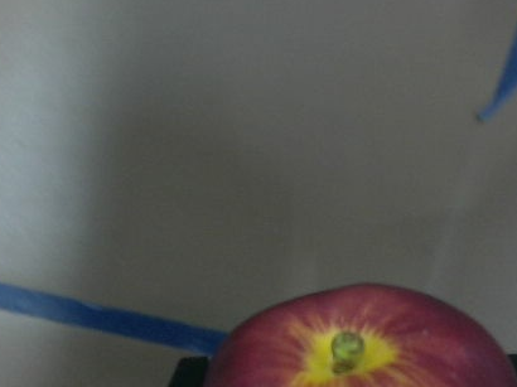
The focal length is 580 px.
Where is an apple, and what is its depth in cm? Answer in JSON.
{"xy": [358, 376], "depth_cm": 11.9}
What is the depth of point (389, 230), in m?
0.201
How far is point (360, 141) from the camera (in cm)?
19.5
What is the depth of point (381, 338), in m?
0.127
